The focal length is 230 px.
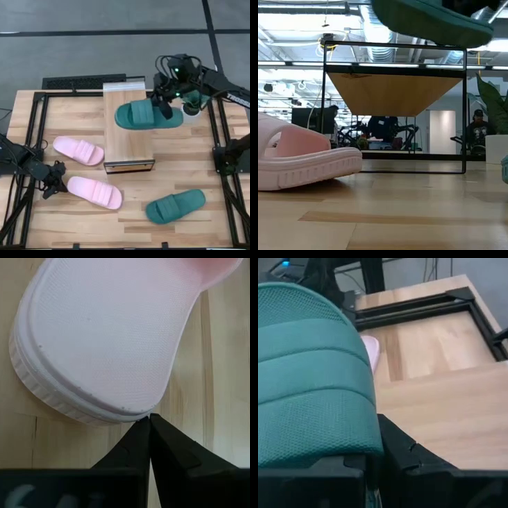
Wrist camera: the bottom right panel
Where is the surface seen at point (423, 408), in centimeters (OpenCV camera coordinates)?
(5.0, 3.3, 30.3)

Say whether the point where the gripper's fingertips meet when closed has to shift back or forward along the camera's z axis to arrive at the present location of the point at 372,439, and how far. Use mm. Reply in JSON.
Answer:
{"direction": "back", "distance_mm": 33}

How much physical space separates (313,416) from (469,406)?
25.8 centimetres

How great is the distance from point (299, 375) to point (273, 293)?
0.140ft

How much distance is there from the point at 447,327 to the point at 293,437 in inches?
23.27

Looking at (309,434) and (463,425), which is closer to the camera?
(309,434)

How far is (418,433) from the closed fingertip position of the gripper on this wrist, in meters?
0.183

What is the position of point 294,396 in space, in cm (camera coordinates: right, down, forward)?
(-3.2, 0.5, 7.7)

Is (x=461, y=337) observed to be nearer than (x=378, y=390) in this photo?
No

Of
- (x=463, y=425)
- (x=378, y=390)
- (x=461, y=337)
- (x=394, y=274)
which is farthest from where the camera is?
(x=394, y=274)

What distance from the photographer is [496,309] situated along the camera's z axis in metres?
1.974

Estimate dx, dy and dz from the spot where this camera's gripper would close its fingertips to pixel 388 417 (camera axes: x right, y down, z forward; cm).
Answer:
(1.4, 2.6, 18.9)

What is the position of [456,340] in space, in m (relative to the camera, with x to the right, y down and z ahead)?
(0.174, -0.100, 0.574)

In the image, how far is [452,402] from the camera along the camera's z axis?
30.3 cm

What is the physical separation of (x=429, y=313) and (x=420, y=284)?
15.6 cm

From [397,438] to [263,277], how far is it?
48.1 centimetres

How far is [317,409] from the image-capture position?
75mm

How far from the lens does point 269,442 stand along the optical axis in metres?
0.067

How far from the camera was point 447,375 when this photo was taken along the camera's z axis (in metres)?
0.329

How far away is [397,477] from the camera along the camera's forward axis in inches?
2.60

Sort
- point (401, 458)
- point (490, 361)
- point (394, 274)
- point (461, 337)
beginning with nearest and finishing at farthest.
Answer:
point (401, 458), point (490, 361), point (461, 337), point (394, 274)

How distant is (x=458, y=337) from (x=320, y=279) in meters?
0.356

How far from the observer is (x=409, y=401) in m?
0.311

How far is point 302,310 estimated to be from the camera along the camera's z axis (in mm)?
97

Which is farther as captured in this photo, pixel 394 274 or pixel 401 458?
pixel 394 274

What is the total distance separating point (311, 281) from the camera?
48.2cm

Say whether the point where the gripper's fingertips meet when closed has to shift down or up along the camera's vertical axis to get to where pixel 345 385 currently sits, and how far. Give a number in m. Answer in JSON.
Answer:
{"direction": "up", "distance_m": 0.018}
